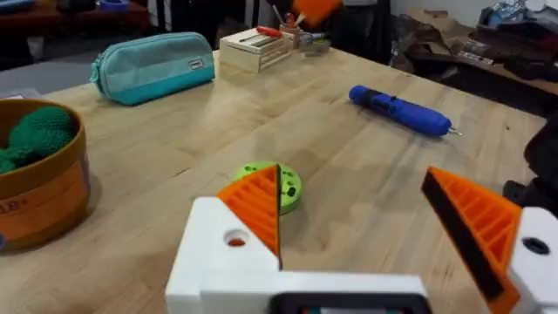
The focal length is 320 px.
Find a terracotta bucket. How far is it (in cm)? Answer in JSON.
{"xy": [39, 196], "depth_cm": 26.2}
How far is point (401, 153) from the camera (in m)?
0.553
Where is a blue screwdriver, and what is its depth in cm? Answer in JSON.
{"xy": [401, 111], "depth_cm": 62.2}
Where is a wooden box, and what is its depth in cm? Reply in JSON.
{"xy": [255, 47], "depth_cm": 73.6}
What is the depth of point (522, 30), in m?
1.385
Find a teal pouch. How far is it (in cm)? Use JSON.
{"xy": [153, 64], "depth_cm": 55.2}
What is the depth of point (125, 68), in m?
0.515
